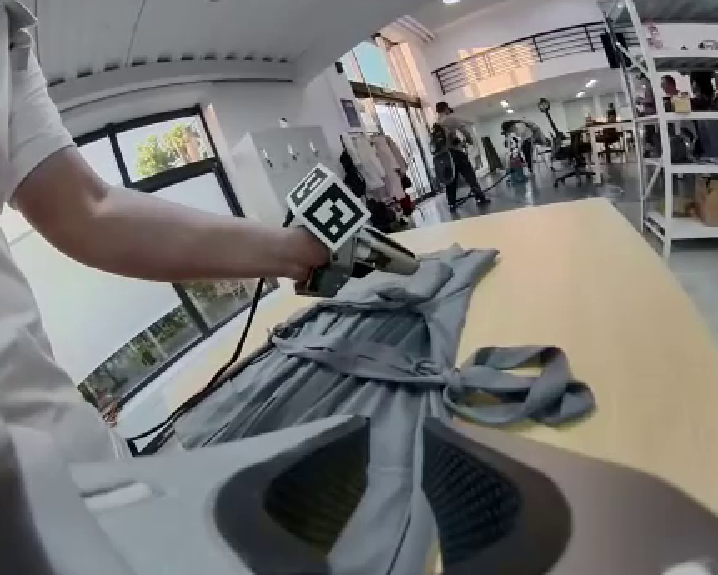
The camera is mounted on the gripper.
- Find the real distance, not the image one, between the garment at <360, 329> and pixel <408, 435>.
- about 23.5 cm
- Check if pixel <585, 244> is closer to camera than the grey cloth at <395, 445>. Yes or no?
- no
- Of the garment at <360, 329> and pixel <513, 190>, which has the smaller depth?
- the garment at <360, 329>
- What is the depth value of pixel <437, 144>?
- about 296.4 cm
